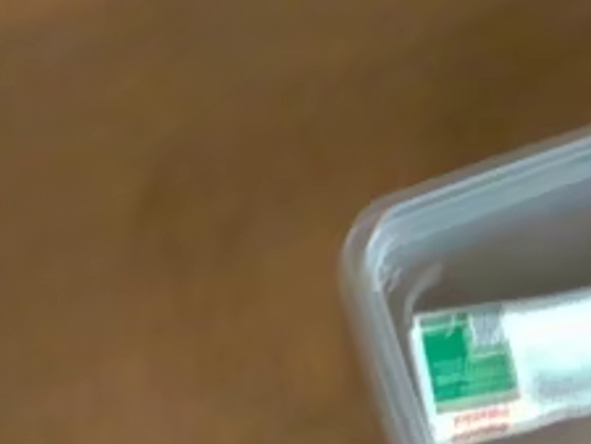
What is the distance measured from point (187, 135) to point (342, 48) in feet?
0.275

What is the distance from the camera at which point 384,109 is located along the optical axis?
405mm

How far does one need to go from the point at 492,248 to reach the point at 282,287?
0.317ft

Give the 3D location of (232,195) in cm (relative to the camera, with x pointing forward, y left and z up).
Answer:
(40.4, 3.0, 1.2)

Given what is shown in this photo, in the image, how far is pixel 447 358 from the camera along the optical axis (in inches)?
13.50

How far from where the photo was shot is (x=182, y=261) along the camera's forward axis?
0.400 meters

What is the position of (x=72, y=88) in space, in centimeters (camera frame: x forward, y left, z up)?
(42.3, 10.9, 6.4)

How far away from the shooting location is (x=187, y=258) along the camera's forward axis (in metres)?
0.400

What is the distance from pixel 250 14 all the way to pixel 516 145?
0.462 feet

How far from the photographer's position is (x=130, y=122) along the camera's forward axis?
16.39 inches

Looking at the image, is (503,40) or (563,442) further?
(503,40)

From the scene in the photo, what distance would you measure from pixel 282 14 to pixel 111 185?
0.115 m

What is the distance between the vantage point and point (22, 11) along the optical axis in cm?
43.4

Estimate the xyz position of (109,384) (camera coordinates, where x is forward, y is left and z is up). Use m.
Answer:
(0.391, 0.087, -0.076)

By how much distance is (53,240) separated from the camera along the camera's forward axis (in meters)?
0.408

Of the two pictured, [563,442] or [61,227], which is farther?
[61,227]

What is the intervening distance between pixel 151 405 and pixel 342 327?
9.5 cm

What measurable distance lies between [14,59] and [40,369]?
15.4cm

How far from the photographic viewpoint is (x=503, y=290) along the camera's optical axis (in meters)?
0.381

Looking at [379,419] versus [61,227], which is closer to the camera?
[379,419]

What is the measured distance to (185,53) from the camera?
0.421 meters
